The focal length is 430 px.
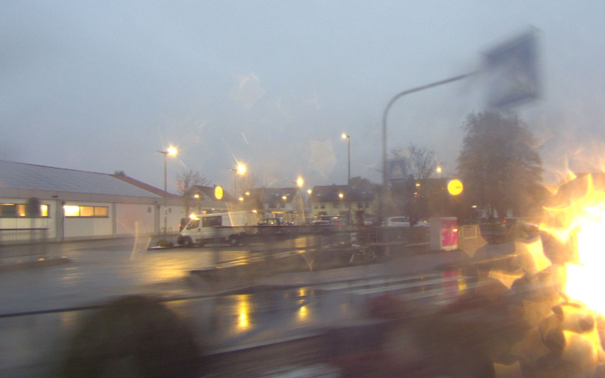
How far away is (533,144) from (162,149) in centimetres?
2788

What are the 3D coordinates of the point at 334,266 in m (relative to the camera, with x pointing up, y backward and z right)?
(-2.26, -13.03, 0.98)

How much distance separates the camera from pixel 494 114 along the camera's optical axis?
5.12 metres

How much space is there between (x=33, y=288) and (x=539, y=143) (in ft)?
31.8

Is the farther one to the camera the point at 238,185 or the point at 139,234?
the point at 139,234

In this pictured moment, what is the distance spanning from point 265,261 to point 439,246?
348 inches

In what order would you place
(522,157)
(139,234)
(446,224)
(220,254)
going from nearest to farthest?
(522,157) < (220,254) < (446,224) < (139,234)

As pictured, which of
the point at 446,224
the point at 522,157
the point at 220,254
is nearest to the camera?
the point at 522,157

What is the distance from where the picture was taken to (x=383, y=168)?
15.2 metres

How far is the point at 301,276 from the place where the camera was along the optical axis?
10.9 m

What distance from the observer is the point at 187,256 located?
17.1m

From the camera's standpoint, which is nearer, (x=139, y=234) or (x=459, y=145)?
(x=459, y=145)

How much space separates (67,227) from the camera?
37.0m

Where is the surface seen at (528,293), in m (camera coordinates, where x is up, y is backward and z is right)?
(-1.76, -7.31, 4.00)

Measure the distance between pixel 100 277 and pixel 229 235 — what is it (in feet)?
10.3

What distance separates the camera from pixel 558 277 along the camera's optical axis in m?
8.97

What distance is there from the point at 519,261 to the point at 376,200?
1039cm

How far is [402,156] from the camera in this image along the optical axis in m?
14.8

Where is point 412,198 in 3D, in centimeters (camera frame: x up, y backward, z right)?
(-68, -3171, 822)

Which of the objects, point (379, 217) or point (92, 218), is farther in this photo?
point (92, 218)

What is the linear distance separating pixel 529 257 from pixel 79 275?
10.3m

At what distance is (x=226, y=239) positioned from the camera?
1112 centimetres

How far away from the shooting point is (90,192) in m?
39.3
